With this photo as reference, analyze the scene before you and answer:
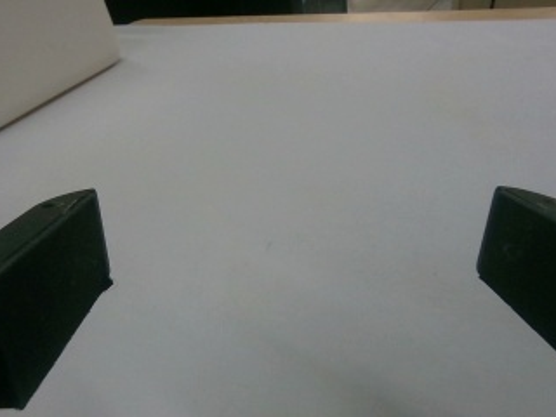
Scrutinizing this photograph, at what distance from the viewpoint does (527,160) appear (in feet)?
0.675

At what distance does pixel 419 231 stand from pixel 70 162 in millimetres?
272

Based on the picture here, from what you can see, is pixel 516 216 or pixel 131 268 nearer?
pixel 516 216

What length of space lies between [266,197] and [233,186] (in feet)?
0.087

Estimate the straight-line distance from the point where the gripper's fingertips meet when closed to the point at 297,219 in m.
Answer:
0.092

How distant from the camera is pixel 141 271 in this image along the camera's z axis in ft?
0.644

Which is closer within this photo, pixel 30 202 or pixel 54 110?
pixel 30 202

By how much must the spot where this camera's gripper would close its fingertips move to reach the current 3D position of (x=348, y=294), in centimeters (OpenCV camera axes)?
(2.5, 3.1, 5.1)

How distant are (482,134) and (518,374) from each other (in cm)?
15.0

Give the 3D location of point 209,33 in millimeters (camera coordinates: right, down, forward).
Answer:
(-97, -246, 527)

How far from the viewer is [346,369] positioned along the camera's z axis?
13.9 centimetres

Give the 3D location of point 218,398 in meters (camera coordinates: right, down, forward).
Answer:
(-0.022, 0.071, 0.140)

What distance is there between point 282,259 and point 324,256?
0.067ft

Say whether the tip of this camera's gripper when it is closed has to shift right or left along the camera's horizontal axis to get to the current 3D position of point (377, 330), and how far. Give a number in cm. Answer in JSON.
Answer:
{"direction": "right", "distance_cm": 3.4}

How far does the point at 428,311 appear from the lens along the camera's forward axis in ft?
0.495

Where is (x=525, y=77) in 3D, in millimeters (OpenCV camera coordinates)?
(176, -93, 272)

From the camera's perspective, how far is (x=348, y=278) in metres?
0.170

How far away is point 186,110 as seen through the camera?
0.341 meters

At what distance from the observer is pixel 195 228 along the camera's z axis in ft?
0.704

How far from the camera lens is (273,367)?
0.476 feet

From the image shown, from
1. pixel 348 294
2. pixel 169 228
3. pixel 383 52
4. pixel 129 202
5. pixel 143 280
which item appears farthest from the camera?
pixel 383 52

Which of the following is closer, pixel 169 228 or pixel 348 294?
pixel 348 294

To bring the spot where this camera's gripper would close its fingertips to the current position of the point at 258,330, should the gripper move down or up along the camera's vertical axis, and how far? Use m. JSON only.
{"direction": "down", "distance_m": 0.045}

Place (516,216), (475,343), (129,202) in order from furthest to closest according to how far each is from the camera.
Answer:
1. (129,202)
2. (475,343)
3. (516,216)

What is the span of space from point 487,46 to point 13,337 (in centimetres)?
37.9

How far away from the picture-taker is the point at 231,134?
0.290m

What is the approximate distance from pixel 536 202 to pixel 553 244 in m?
0.010
